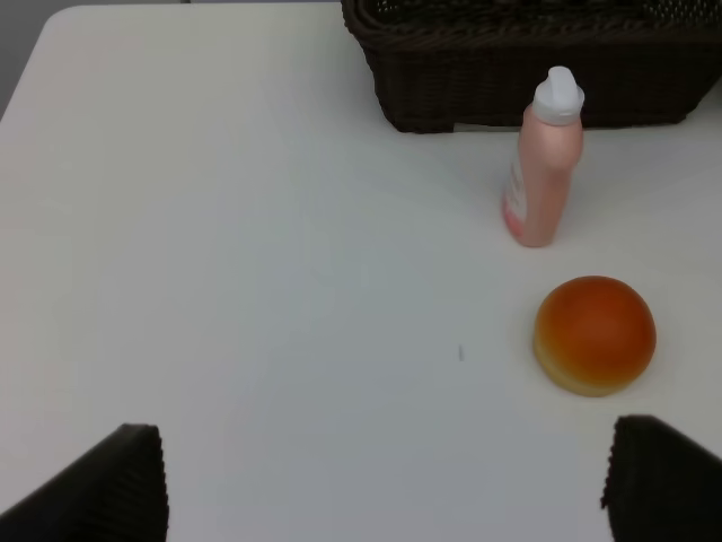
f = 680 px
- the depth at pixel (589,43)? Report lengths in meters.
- 0.44 meters
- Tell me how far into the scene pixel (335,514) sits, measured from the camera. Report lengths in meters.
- 0.37 meters
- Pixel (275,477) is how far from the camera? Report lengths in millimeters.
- 387 millimeters
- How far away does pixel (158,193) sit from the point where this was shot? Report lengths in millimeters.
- 508 millimeters
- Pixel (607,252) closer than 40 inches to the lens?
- Yes
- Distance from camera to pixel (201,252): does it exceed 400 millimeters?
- Yes
